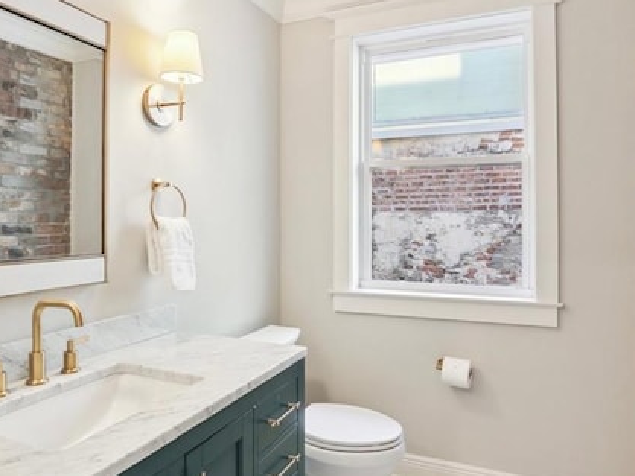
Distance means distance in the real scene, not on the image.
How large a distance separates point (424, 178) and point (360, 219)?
0.39 meters

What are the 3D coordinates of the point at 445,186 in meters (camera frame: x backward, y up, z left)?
(-2.56, 0.26, -0.65)

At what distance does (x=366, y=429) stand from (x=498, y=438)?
71 cm

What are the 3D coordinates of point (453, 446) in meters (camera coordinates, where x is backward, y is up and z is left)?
(-2.43, -1.00, -0.65)

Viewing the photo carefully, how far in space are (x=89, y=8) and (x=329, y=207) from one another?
1452mm

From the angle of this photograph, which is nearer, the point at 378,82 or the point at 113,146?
the point at 113,146

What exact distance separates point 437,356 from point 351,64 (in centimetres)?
153

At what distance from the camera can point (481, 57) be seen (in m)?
2.50

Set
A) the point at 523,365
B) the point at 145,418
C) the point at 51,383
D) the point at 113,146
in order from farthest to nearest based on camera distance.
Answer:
1. the point at 523,365
2. the point at 113,146
3. the point at 51,383
4. the point at 145,418

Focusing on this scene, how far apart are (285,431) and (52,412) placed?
2.22ft

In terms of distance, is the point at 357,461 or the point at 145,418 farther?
the point at 357,461

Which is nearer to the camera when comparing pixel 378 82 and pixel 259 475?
pixel 259 475

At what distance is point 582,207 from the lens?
222cm

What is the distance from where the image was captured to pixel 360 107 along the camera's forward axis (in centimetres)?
268

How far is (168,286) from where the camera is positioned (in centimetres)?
191

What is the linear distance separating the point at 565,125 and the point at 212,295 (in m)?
1.72

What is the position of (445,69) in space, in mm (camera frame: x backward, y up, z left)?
(-2568, 856, -647)

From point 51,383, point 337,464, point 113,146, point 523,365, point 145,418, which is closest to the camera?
point 145,418

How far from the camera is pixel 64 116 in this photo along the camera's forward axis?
148 centimetres

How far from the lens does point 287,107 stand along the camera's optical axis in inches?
108

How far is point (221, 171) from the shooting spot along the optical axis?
2.24 m

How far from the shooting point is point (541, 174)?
7.46 ft

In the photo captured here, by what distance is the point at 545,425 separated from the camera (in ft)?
7.50
